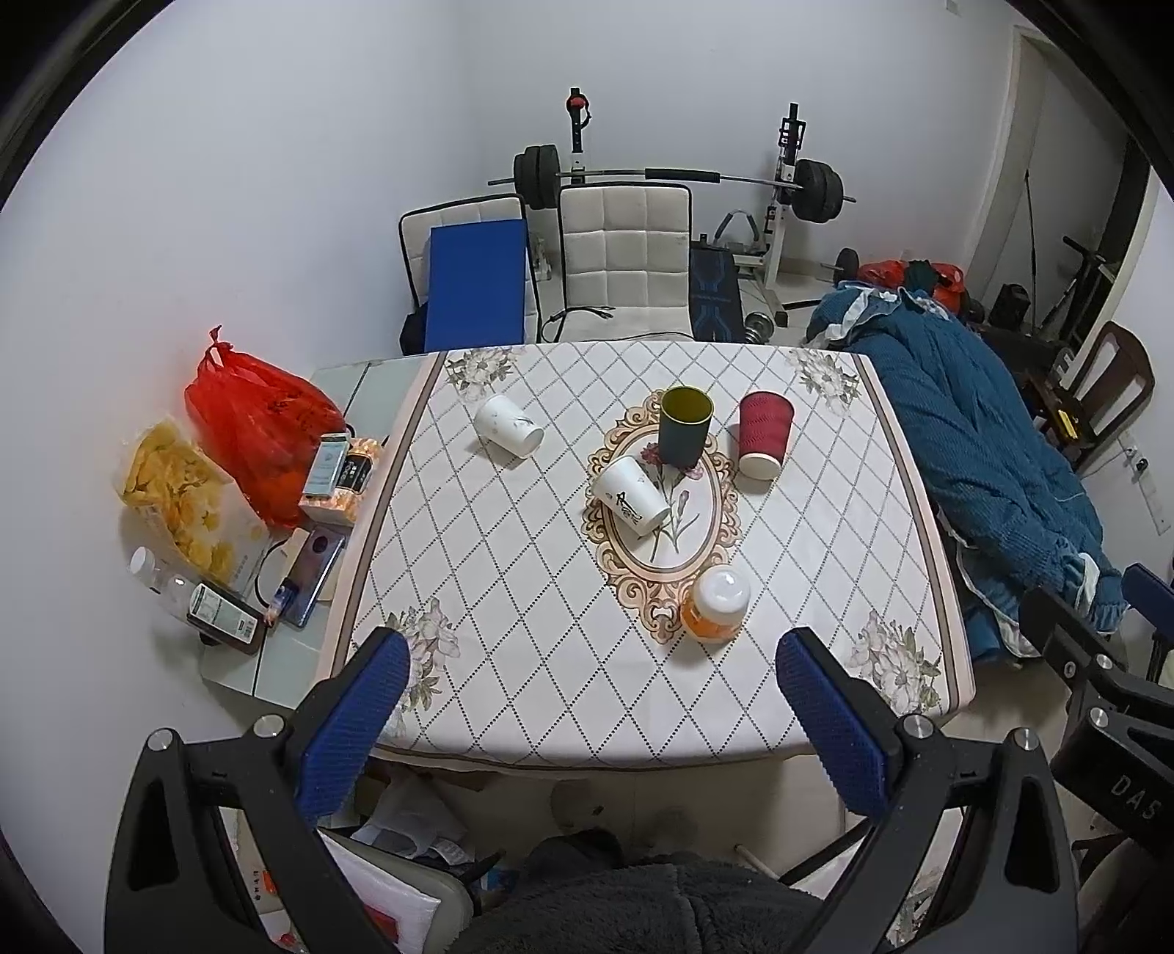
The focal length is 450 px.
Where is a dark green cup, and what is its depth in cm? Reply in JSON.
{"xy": [684, 424], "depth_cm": 55.8}
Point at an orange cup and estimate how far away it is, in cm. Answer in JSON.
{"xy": [715, 605], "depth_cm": 44.4}
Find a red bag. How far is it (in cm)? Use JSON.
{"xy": [249, 426], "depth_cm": 54.1}
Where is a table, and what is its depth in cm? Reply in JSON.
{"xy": [513, 586], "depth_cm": 56.4}
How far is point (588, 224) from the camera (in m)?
1.187
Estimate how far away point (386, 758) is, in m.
0.493
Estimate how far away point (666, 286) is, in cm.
132.5
